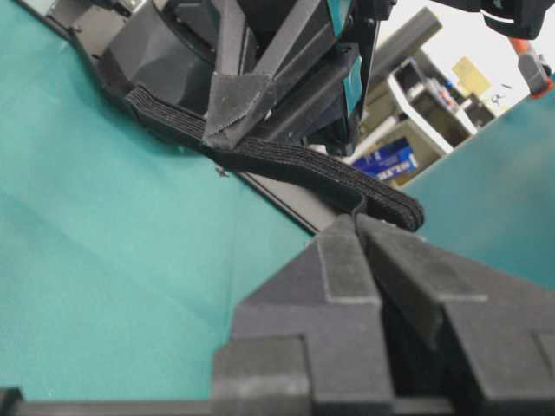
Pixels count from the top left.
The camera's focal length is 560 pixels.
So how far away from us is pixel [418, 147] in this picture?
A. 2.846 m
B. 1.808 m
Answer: A. 2.846 m
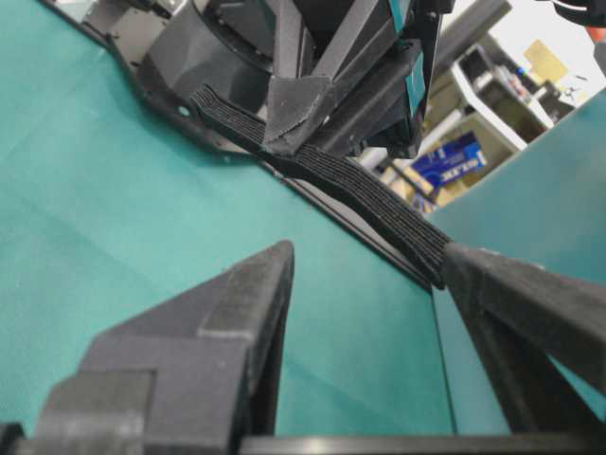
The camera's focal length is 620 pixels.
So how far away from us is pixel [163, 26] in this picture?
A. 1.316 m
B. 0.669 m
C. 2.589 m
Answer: B. 0.669 m
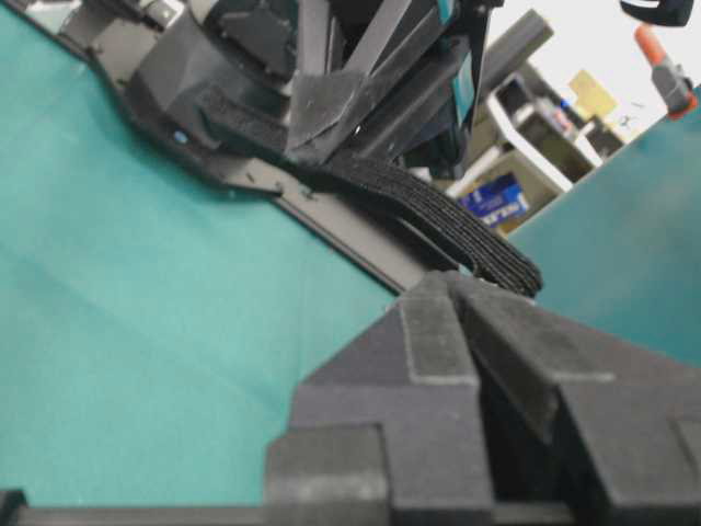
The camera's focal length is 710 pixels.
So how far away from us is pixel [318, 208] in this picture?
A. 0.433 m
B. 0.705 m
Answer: B. 0.705 m
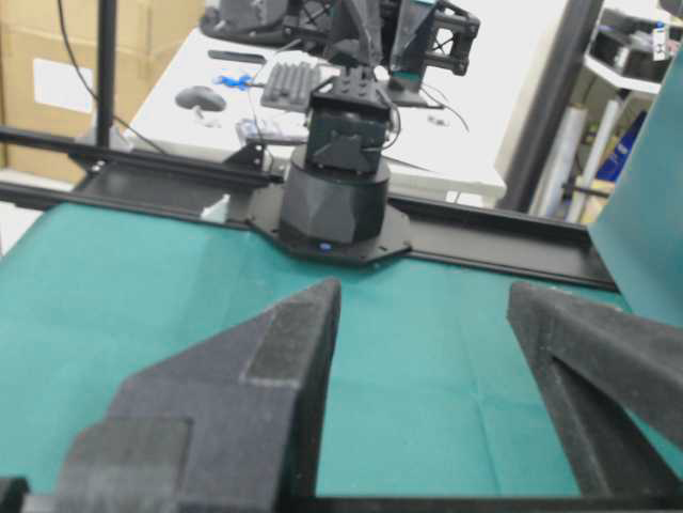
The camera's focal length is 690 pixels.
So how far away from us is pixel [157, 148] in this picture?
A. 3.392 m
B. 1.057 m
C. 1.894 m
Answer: B. 1.057 m
